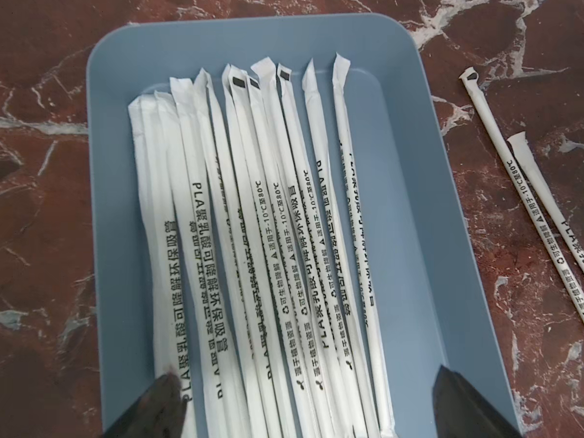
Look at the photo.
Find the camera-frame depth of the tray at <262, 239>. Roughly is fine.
19 centimeters.
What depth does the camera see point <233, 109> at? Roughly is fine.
21 centimeters.
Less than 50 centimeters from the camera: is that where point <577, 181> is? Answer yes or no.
Yes.
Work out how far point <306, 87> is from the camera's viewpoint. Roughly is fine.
21 centimeters.
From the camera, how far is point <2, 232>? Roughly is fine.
19 centimeters.
